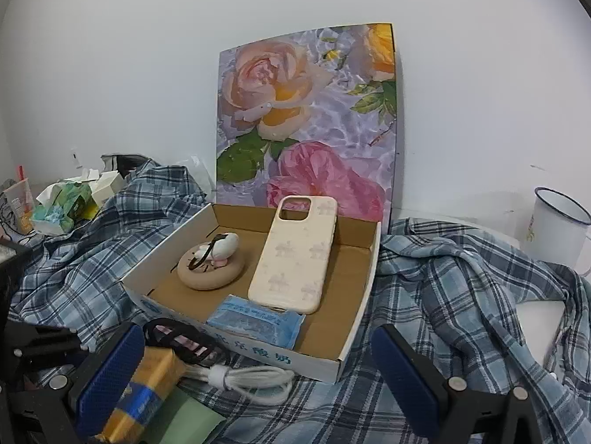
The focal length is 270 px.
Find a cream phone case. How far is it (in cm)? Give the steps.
Location: (289, 275)
Opposite edges: (264, 244), (328, 258)
Apparent size = sqrt((328 - 264)^2 + (258 - 244)^2) = 66 px
Actual size ≈ 7.2 cm
Distance = focal length * actual size / apparent size = 270 * 7.2 / 66 = 29.5 cm
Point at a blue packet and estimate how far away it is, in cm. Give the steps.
Location: (240, 317)
Opposite edges: (217, 308), (298, 332)
Apparent size = sqrt((298 - 217)^2 + (332 - 308)^2) = 84 px
Actual size ≈ 7.2 cm
Distance = focal length * actual size / apparent size = 270 * 7.2 / 84 = 23.1 cm
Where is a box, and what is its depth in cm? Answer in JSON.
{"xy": [345, 269], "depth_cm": 28.8}
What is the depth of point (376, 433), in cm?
13.9
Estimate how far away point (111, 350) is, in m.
0.080
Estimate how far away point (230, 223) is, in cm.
39.5
